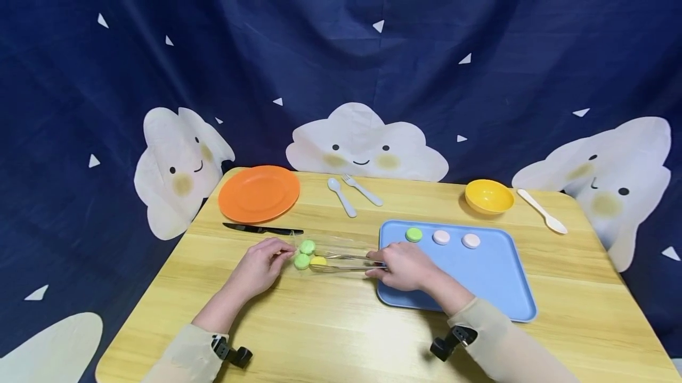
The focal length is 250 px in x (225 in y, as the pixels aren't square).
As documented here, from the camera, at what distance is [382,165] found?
2.277 feet

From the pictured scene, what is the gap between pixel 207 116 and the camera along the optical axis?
0.677 m

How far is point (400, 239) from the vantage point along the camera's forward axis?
59.4 cm

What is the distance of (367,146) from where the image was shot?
659 millimetres

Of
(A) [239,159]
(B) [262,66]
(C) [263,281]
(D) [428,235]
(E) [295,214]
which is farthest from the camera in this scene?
(A) [239,159]

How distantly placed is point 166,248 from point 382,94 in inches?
24.47

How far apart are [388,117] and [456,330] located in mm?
469

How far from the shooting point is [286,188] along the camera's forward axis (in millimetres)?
697

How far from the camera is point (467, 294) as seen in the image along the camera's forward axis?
39.9cm

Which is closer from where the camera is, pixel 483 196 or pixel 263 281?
pixel 263 281

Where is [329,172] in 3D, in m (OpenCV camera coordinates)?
(-0.043, -0.064, 0.752)

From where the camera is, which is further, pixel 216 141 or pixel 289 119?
pixel 216 141

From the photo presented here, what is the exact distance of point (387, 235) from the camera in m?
0.600

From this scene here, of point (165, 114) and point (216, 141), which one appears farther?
point (216, 141)

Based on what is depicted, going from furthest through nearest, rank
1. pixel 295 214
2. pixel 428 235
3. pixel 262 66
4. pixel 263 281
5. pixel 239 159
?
pixel 239 159 → pixel 295 214 → pixel 428 235 → pixel 262 66 → pixel 263 281

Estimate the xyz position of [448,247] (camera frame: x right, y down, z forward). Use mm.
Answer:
(241, 144, 571)

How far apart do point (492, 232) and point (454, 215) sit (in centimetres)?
9.2

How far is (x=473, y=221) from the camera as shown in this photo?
619mm

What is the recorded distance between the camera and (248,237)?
24.56 inches

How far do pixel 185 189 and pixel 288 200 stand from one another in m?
0.258

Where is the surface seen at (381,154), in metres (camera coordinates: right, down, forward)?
(0.102, -0.109, 0.669)

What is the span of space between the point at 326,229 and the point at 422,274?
0.274 metres

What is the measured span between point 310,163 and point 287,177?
8.2 cm
